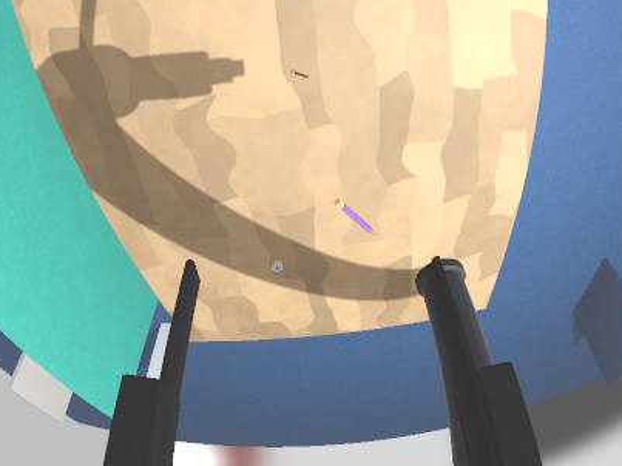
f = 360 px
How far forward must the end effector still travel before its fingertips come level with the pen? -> 0.265 m
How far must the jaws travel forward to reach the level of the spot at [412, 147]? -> 0.276 m
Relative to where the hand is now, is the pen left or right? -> Right
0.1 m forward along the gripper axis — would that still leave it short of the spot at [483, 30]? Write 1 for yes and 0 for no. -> 1
